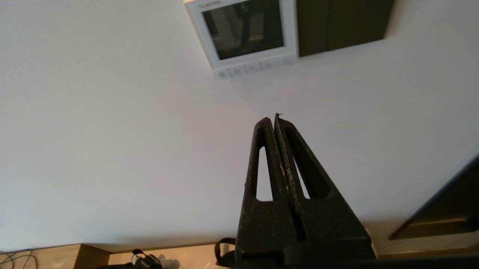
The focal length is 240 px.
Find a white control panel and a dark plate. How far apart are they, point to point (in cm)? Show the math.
White control panel: at (245, 34), depth ≈ 24.2 cm
Dark plate: at (340, 22), depth ≈ 23.9 cm
Offset across the image ≈ 9.5 cm
Depth offset = 24.2 - 23.9 = 0.3 cm
Straight-line distance = √(offset across the image² + depth offset²) = √(9.5² + 0.3²) = 9.5 cm
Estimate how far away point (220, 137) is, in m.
0.365
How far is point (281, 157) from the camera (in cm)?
10.3
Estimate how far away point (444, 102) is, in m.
0.319
